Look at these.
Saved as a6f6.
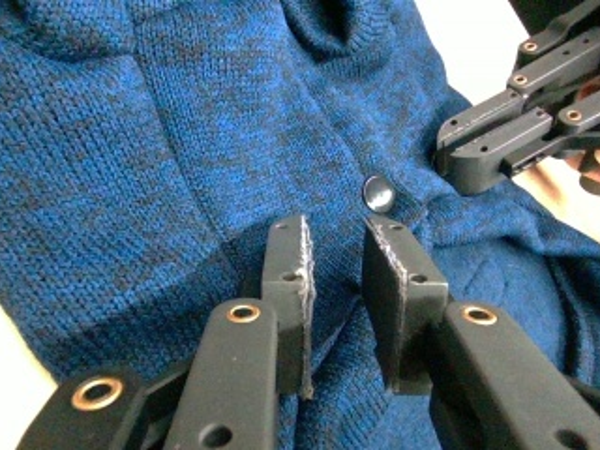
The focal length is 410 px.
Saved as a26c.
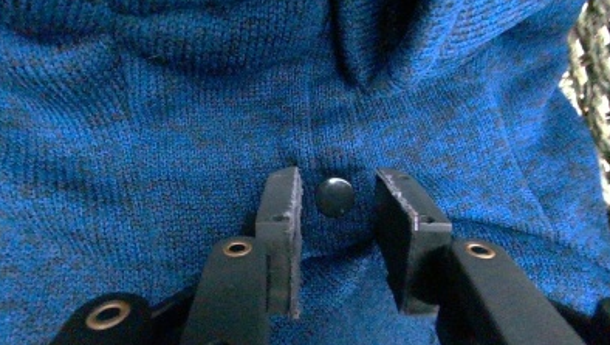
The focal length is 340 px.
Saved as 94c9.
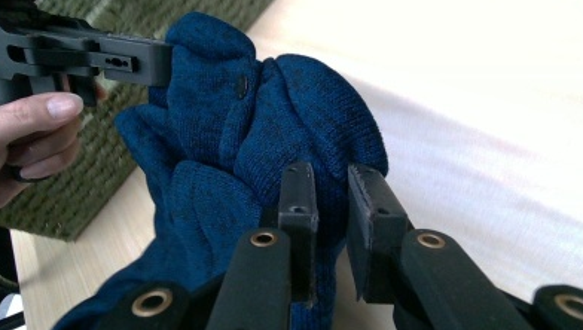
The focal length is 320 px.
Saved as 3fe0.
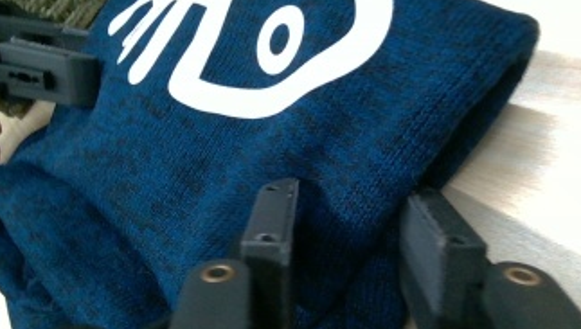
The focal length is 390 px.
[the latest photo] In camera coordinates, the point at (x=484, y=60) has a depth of 7.4 centimeters.
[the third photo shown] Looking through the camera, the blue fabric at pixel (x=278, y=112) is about 13.4 centimeters away.
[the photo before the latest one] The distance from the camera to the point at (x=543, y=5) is 21.2 centimeters.
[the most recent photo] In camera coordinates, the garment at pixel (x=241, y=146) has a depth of 10.3 centimeters.
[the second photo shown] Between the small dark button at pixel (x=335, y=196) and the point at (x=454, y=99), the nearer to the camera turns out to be the small dark button at pixel (x=335, y=196).
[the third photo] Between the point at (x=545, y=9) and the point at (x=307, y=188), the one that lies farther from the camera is the point at (x=545, y=9).
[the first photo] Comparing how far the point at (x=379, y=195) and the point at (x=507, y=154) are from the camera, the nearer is the point at (x=379, y=195).
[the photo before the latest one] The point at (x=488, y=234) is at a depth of 17.2 centimeters.
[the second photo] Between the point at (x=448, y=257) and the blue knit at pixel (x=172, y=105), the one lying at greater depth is the blue knit at pixel (x=172, y=105).
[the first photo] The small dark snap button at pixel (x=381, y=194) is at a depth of 13.6 centimeters.
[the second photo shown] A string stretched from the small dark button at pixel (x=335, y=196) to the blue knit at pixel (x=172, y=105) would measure 6.0 centimeters.
